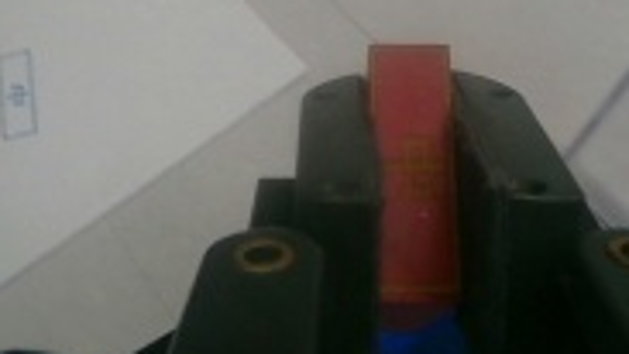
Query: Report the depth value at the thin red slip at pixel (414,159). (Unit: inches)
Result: 3.8
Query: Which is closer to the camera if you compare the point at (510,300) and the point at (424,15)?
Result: point at (510,300)
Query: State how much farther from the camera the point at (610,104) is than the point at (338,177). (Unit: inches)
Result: 4.8
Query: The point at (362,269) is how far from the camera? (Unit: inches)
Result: 3.2
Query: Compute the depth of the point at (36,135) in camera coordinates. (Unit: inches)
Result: 8.5
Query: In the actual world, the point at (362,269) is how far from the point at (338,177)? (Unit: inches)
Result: 0.4
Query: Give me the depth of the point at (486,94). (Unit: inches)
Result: 4.1
